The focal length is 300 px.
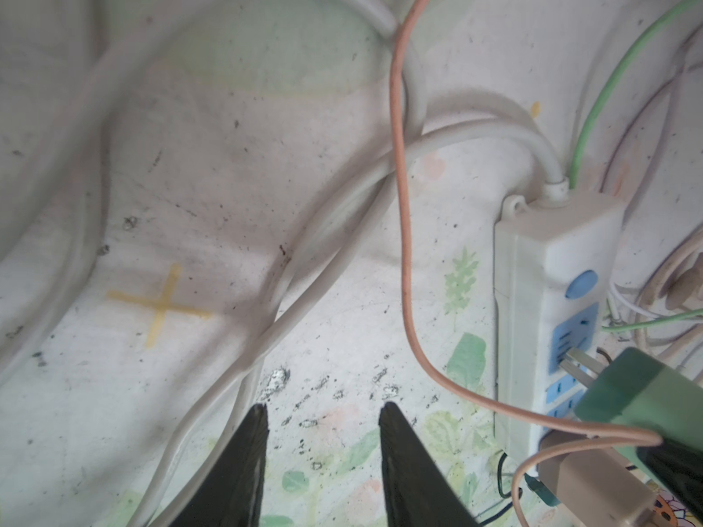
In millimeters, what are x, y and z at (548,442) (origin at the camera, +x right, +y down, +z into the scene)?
(124, 107, 205)

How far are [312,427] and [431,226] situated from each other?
0.11m

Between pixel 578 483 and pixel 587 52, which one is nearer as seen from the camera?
pixel 587 52

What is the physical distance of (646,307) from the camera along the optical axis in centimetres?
25.7

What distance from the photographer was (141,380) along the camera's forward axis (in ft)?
0.35

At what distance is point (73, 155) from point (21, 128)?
1.2cm

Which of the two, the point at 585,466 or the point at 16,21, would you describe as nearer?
the point at 16,21

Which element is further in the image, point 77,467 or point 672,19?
point 672,19

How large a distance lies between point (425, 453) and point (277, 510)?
140 millimetres

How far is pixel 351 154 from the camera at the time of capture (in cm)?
11.2

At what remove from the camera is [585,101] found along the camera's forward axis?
6.18 inches

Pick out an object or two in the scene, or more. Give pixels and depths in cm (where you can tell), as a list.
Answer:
- salmon cord [404,256]
- beige adapter [588,474]: 18.7 cm
- tabletop [197,196]: 9.3 cm

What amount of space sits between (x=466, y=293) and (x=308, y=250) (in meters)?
0.10

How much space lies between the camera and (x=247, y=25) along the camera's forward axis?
0.08 meters

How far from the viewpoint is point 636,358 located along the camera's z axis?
149 mm

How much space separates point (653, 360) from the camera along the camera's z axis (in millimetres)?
147

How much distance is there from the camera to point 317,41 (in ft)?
0.30

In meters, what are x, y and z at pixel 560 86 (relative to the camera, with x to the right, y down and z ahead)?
(0.097, -0.078, 0.146)
